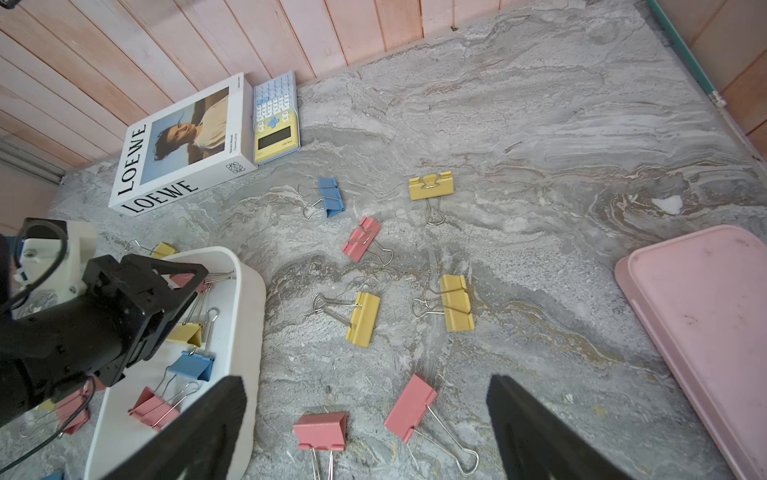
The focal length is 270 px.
The distance separating the yellow binder clip seen at (366, 304) from the fingertips is 19.5 cm.
The off-center distance of the pink binder clip seen at (358, 242) from the gripper centerline is 1.4 cm left.
The approach-axis offset between the TCP and the pink binder clip seen at (358, 242) is 21.8 cm.
